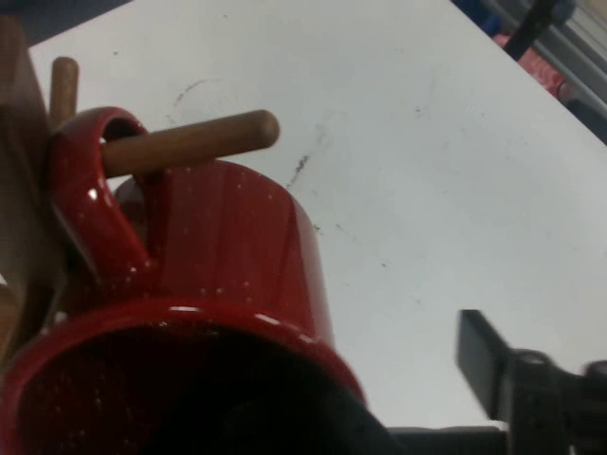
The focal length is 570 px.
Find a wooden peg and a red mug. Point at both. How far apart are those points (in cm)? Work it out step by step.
Wooden peg: pixel (190, 141), depth ≈ 13.8 cm
Red mug: pixel (222, 256), depth ≈ 15.8 cm
Offset in the image plane ≈ 2.9 cm
Depth offset = 15.8 - 13.8 = 2.0 cm
Straight-line distance = √(offset in the image plane² + depth offset²) = √(2.9² + 2.0²) = 3.5 cm
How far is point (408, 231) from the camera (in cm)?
49.0
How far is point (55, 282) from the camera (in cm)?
19.0
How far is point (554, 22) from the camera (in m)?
0.60
